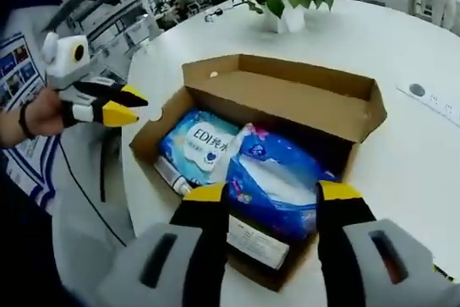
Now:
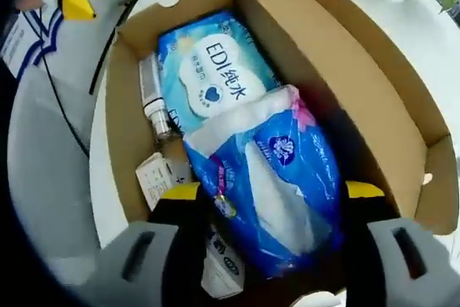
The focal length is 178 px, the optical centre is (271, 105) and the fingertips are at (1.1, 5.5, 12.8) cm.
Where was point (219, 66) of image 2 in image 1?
[206, 140]
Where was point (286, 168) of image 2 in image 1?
[263, 156]
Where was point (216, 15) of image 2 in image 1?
[188, 114]
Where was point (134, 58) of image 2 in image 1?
[149, 164]
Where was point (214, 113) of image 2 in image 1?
[217, 165]
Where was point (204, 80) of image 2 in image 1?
[202, 152]
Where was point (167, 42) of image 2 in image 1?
[168, 143]
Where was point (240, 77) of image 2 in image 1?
[221, 139]
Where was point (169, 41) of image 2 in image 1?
[168, 142]
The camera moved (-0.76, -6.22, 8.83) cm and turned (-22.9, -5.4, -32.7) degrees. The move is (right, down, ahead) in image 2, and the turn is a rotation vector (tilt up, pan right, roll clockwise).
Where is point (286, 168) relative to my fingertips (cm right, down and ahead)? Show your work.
Same point in image 1: (263, 156)
Lens distortion: small
With the camera's turn undone = (263, 156) rotated by (22.9, 5.4, 32.7) degrees = (273, 80)
Disparity in y = 80 - 168 = -88 px
Pixels from centre = 80 - 105 = -25 px
Depth = (focal length * move down - pixels from centre * move ahead) / disparity = (178 * (-6.22) - (-25) * 8.83) / (-88) = (-1107.16 - (-220.75)) / (-88) = -886.41 / (-88) = 10.1 cm
Right of the camera = (x - centre x) * depth / focal length = (286 - 271) * 10.1 / 178 = 0.9 cm
Down from the camera = (y - centre y) * depth / focal length = (168 - 105) * 10.1 / 178 = 3.6 cm
Offset = (right, down, depth) - fingertips = (0.9, 3.6, 10.1) - (1.1, 5.5, 12.8) = (-0.2, -1.9, -2.7) cm
Between the fingers? no
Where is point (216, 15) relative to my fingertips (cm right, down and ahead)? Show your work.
Same point in image 1: (188, 114)
Lens distortion: too large to triangulate
Depth ≈ 19.5 cm
Right of the camera ≈ -6.8 cm
Down from the camera ≈ -11.3 cm
Offset = (right, down, depth) - fingertips = (-6.8, -11.3, 19.5) - (1.1, 5.5, 12.8) = (-7.9, -16.8, 6.7) cm
Between the fingers? no
